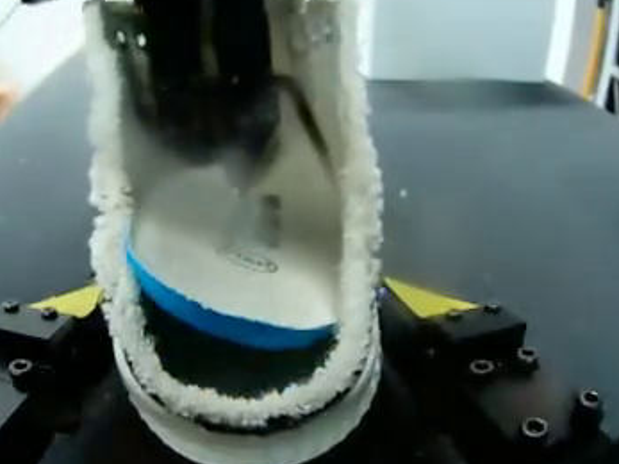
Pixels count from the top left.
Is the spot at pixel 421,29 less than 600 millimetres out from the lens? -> yep
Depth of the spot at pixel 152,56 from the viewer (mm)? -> 118 millimetres
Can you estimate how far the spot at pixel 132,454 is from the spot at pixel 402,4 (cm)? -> 39.0 centimetres
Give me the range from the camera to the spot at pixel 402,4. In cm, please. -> 31.4 centimetres
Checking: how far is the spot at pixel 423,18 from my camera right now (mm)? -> 329 millimetres
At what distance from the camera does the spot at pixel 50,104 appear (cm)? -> 27.8 centimetres
